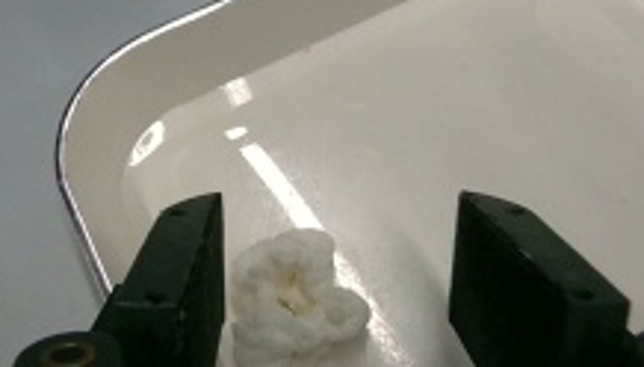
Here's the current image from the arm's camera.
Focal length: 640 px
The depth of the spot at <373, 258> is 0.124 m.
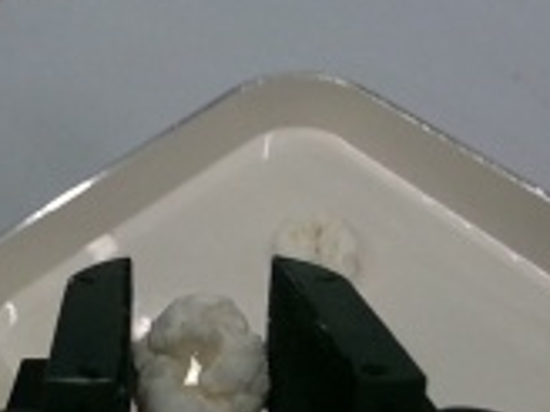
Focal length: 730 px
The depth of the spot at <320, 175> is 0.239 m.
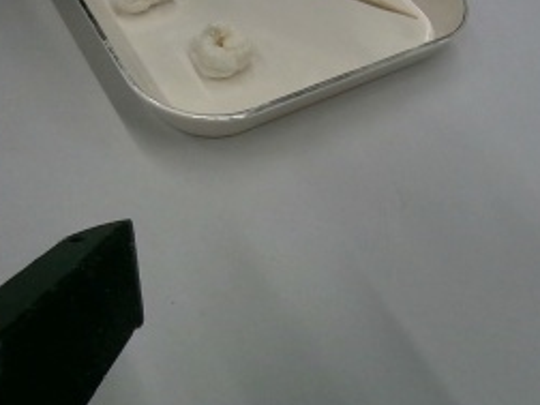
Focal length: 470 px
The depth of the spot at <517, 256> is 0.157 m.
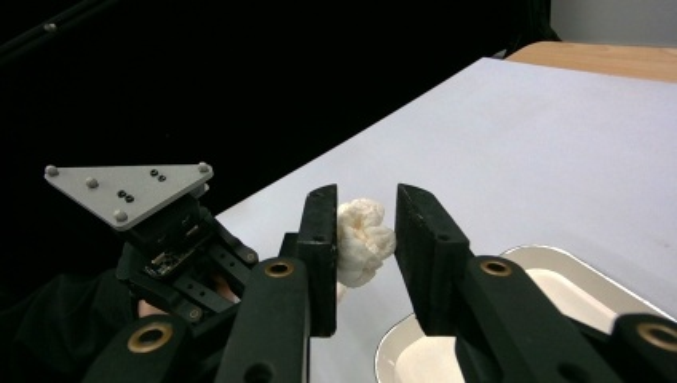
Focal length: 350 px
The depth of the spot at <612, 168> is 0.279 m.
